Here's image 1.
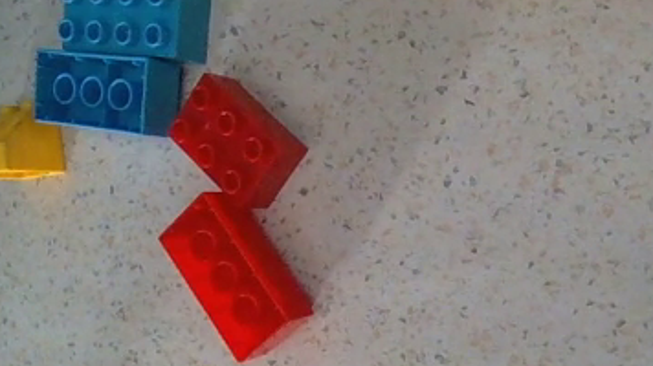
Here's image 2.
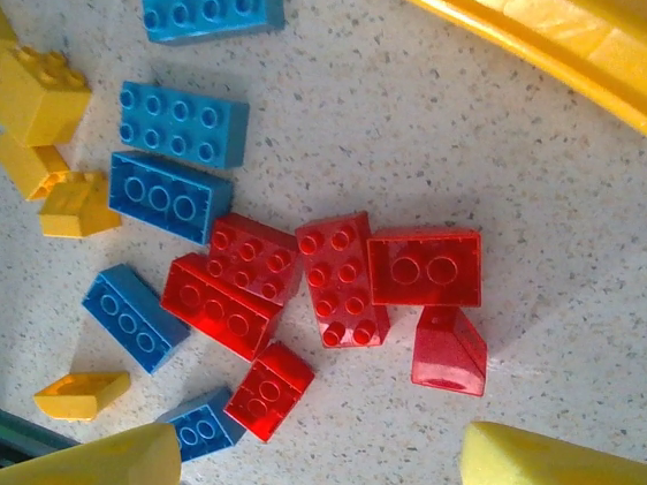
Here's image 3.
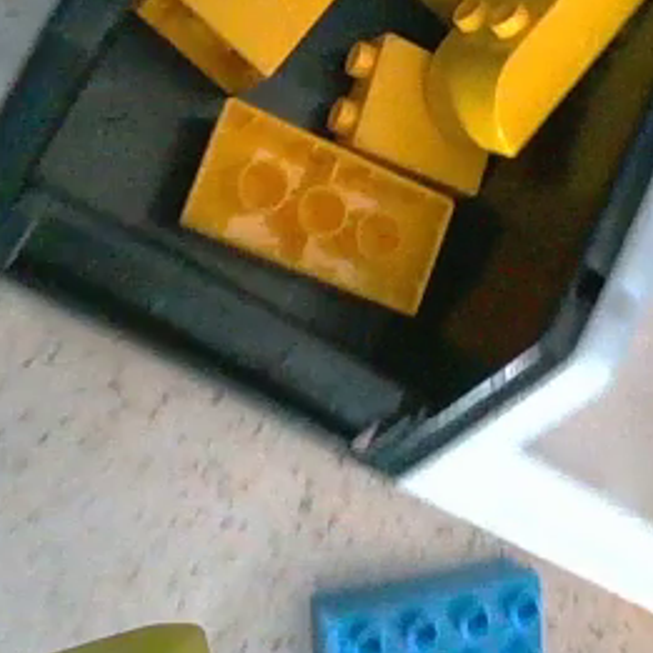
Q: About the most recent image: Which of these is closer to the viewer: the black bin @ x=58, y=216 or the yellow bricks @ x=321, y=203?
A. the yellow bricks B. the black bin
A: B
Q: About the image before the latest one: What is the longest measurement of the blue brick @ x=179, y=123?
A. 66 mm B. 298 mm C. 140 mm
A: A
